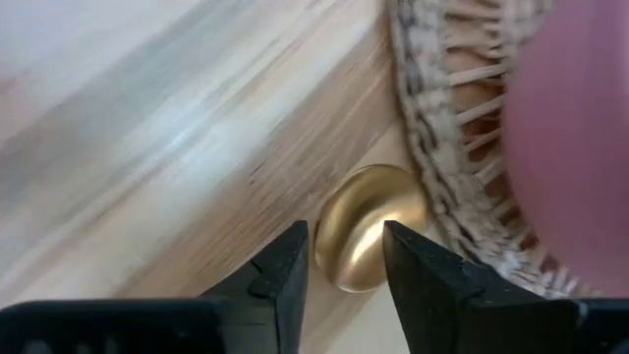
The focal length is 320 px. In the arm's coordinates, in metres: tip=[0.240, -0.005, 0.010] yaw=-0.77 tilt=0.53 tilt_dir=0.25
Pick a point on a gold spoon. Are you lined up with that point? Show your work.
Gold spoon: pixel (376, 197)
Going straight down, the gripper lands at: (332, 233)
Offset right in the image ≈ 0.019 m
Offset up in the image ≈ 0.015 m
Image right, in the arm's axes = (cos(yaw), sin(yaw)) = (cos(-0.77), sin(-0.77)) = (0.718, -0.696)
Image up, in the arm's axes = (-sin(yaw), cos(yaw)) = (0.696, 0.718)
Move = offset right × image right + offset up × image up = 0.019 × (0.718, -0.696) + 0.015 × (0.696, 0.718) = (0.024, -0.002) m
New position = tip + move = (0.240, -0.005) + (0.024, -0.002) = (0.264, -0.007) m
Length of the move = √(0.024² + (-0.002)²) = 0.024 m
Lined up (within 0.02 m)? 0.024 ≥ 0.02, so no
